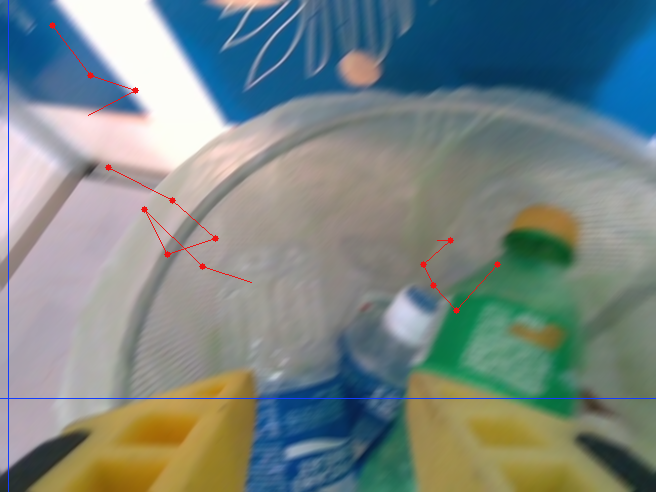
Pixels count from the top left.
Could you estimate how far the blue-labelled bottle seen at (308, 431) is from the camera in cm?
That's 18.6 cm.
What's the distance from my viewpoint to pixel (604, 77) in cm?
26.9 cm.
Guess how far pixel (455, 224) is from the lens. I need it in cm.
It's about 27.2 cm away.
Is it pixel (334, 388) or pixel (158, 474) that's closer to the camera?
Pixel (158, 474) is nearer the lens.
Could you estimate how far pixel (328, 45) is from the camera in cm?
Around 33.0 cm.
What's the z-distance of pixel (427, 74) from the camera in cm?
About 32.0 cm from the camera.
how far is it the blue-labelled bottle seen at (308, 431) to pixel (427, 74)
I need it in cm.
Roughly 27.5 cm.
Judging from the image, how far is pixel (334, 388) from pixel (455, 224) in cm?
Close to 13.8 cm.
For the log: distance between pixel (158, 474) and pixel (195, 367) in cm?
I get 17.3 cm.
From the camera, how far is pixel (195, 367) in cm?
I'd estimate 22.1 cm.
